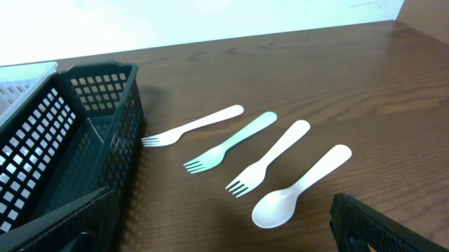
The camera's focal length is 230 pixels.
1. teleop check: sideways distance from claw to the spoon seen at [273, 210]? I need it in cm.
Right: 5 centimeters
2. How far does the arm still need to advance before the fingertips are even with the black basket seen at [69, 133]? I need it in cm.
22 centimeters
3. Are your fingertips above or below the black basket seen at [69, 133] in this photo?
Below
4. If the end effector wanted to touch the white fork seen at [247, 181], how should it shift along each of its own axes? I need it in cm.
Right: 3 centimeters, down: 10 centimeters, forward: 14 centimeters
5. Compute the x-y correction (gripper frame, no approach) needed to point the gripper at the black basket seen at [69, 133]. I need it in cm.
Left: 23 centimeters, down: 8 centimeters
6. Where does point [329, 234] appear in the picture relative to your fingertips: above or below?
Below
